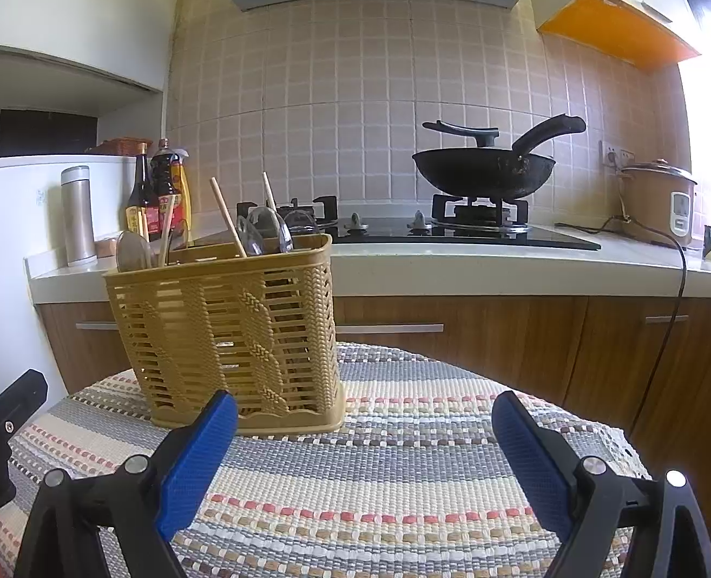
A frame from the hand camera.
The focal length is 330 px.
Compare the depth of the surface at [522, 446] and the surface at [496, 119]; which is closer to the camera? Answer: The surface at [522, 446]
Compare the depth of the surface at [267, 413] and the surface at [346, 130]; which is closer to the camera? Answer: The surface at [267, 413]
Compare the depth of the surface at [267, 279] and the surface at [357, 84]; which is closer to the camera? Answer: The surface at [267, 279]
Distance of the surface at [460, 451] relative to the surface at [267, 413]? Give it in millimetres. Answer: ~152 mm
